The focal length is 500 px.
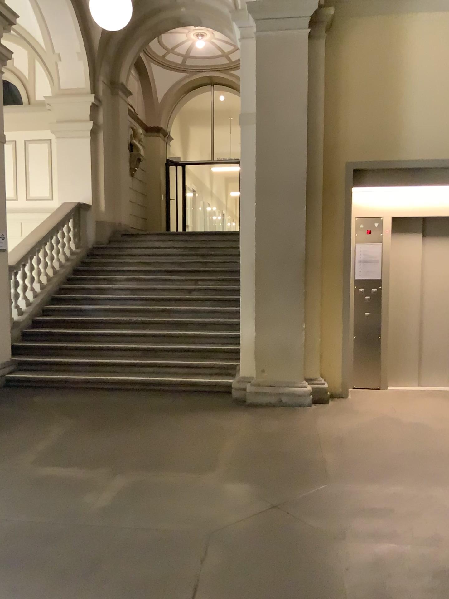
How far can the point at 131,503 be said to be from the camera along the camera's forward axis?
3221 mm

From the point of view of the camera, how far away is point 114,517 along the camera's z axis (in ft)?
9.99

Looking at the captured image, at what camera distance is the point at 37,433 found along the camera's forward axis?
445 cm

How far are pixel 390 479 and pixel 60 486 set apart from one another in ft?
7.58

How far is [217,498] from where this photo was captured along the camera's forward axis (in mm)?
3279

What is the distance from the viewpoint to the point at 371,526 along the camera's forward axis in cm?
293

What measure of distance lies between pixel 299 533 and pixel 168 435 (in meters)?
1.84

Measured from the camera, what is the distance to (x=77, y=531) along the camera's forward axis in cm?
289

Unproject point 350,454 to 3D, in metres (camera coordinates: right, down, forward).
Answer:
(1.02, 1.29, 4.00)

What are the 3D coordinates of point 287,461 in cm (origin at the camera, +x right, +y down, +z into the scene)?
(50, 131, 388)

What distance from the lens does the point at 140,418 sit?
4.88 meters

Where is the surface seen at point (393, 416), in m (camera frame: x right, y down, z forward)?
(1.67, 1.22, 4.93)

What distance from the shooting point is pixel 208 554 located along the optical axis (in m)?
2.66

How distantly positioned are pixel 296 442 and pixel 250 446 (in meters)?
0.42

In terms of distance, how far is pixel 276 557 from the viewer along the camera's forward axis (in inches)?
104
